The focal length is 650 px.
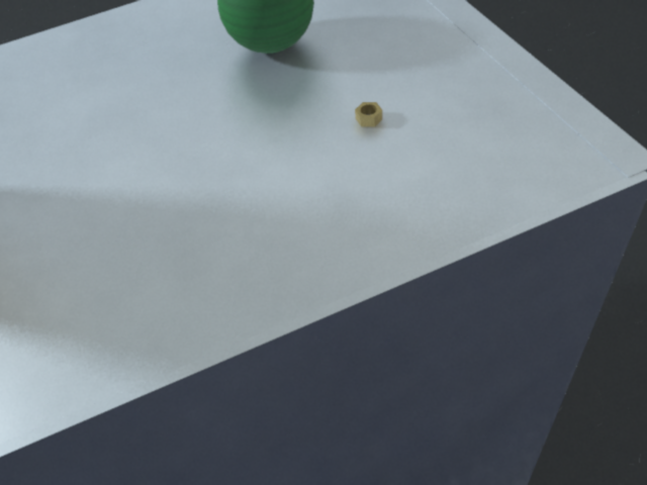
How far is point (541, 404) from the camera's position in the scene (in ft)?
1.173

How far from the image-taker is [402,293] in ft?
0.712

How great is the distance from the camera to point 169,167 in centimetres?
25.9

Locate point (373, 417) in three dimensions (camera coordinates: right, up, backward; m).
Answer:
(0.021, -0.074, -0.277)

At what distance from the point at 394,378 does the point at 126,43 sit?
205 mm

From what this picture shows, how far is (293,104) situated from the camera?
0.908 ft

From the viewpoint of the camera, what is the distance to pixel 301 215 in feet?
0.774

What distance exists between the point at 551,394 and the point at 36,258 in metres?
0.266

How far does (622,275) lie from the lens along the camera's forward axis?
2.577 ft

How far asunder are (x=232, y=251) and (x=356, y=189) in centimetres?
5.1

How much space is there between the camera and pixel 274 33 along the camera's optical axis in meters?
0.278

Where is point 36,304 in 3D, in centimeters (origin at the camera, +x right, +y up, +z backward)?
(-9.8, -2.1, -22.1)

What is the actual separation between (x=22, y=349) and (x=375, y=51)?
192mm

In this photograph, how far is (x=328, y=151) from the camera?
0.256 m
